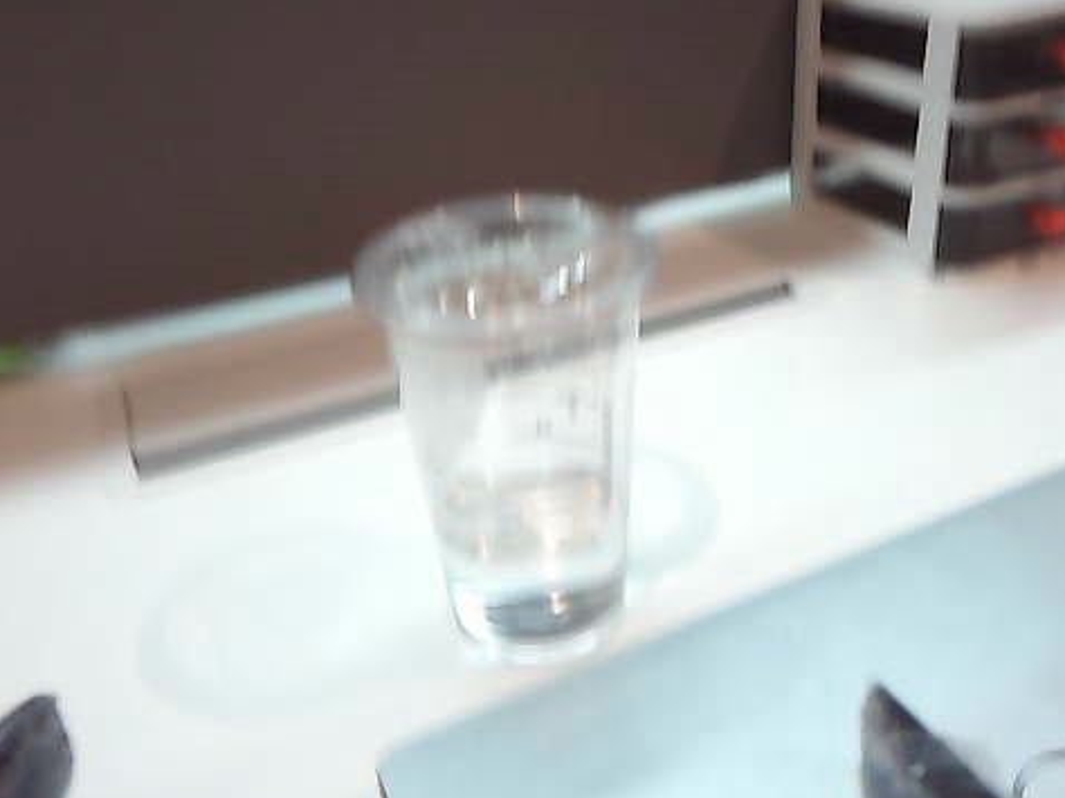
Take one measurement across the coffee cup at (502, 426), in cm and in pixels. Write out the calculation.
Actual size: about 16.0 cm
Edge pixels: (502, 196), (502, 655)
Size in the image = 655 - 196 = 459 px
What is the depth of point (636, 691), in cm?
31.0
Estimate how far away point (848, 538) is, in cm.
40.0
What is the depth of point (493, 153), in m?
0.62
